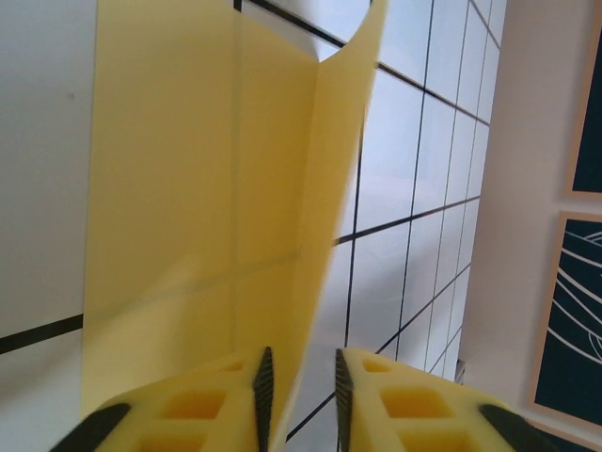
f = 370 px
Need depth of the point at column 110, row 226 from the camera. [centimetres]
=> ~10.2 centimetres
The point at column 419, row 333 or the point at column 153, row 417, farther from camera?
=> the point at column 419, row 333
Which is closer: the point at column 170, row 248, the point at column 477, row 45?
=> the point at column 170, row 248
